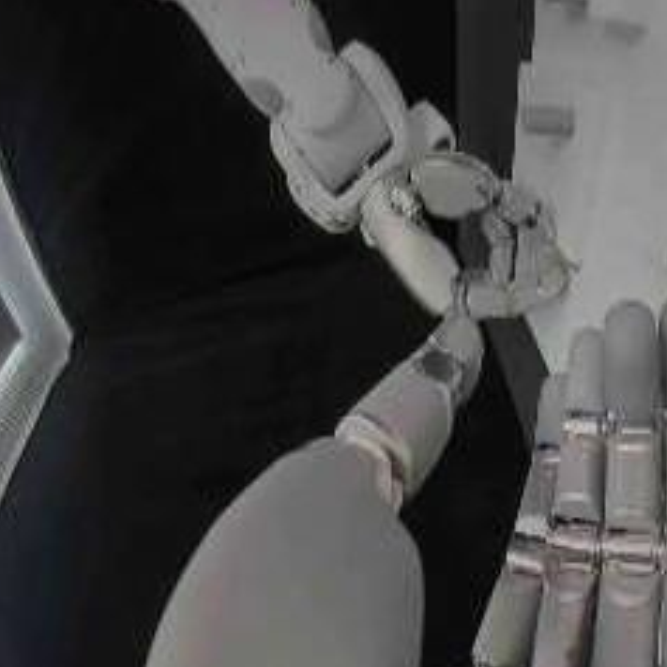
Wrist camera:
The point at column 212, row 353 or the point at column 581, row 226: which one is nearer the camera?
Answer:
The point at column 581, row 226.
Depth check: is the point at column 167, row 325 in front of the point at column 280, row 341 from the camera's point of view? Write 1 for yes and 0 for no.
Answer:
0
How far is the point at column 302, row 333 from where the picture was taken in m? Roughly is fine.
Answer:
1.4 m.
